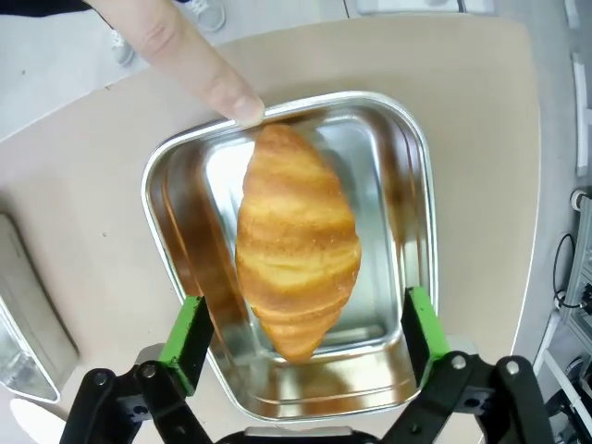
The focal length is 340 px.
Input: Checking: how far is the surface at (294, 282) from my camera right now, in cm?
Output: About 16.0 cm
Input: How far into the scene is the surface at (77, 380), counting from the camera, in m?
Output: About 0.283 m
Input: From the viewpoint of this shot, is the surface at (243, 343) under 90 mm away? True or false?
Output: False
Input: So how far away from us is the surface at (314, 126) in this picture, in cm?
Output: About 17.8 cm
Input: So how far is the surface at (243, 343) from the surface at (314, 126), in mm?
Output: About 147 mm
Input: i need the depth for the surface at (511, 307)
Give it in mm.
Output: About 221 mm
